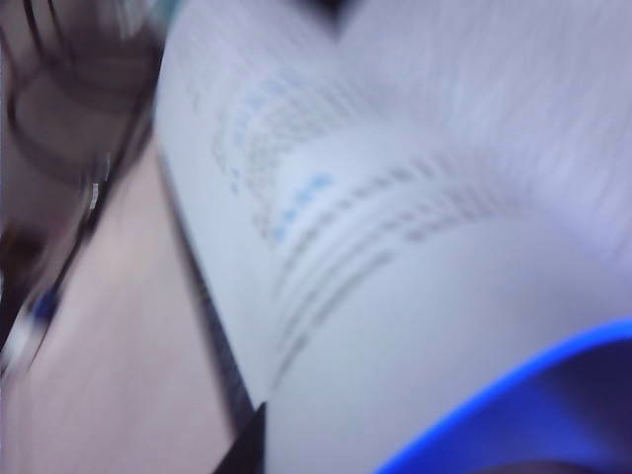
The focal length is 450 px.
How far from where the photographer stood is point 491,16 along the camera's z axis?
0.182m

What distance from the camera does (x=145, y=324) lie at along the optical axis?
325 mm

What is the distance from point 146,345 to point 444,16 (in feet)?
0.888

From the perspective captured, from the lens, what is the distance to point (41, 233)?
1.685 feet

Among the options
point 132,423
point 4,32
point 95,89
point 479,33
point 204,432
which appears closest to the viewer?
point 479,33

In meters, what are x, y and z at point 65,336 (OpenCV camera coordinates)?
(-0.244, 0.093, 0.425)

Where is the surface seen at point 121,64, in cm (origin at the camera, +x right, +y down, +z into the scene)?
(-21.4, -18.3, 47.6)

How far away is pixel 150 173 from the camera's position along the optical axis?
44.7 centimetres

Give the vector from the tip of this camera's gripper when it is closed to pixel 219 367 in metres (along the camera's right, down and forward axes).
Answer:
(-0.048, 0.033, 0.151)

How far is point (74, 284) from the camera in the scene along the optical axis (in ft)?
1.531

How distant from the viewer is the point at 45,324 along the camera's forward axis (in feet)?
1.519

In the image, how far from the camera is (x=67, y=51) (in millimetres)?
442

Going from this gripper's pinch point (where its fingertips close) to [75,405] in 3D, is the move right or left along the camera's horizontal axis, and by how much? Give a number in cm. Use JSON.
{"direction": "left", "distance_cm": 18.3}

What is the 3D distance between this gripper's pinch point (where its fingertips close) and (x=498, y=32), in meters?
0.164

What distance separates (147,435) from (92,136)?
356 mm

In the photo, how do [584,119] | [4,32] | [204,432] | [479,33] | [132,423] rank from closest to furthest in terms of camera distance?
[584,119], [479,33], [204,432], [132,423], [4,32]

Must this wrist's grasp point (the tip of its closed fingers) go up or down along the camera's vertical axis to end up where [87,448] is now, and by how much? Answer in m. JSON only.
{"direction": "down", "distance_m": 0.106}

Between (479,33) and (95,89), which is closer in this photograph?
(479,33)

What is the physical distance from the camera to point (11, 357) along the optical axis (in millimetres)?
464

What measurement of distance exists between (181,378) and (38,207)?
13.81 inches

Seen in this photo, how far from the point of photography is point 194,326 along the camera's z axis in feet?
0.917

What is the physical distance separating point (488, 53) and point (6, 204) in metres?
0.510

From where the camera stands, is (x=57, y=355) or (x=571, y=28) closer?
(x=571, y=28)

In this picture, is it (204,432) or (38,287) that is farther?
(38,287)

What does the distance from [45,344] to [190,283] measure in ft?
0.825

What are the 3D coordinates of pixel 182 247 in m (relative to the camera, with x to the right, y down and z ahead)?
(-0.106, 0.007, 0.335)

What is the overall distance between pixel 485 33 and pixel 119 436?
30.4cm
